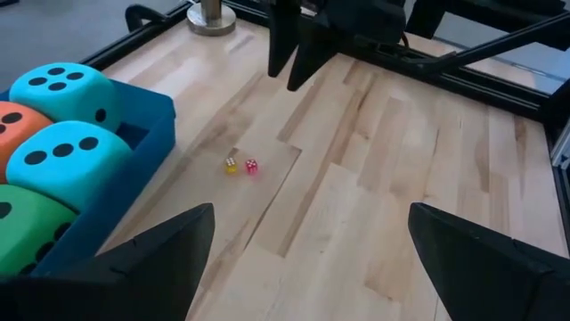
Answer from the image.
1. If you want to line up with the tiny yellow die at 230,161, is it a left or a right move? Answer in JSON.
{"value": "left"}
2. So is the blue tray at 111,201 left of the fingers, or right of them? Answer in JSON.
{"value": "left"}
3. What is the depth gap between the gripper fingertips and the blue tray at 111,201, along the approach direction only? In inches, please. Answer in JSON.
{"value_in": 6.4}
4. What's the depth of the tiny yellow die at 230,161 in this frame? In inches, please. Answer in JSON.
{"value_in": 15.1}
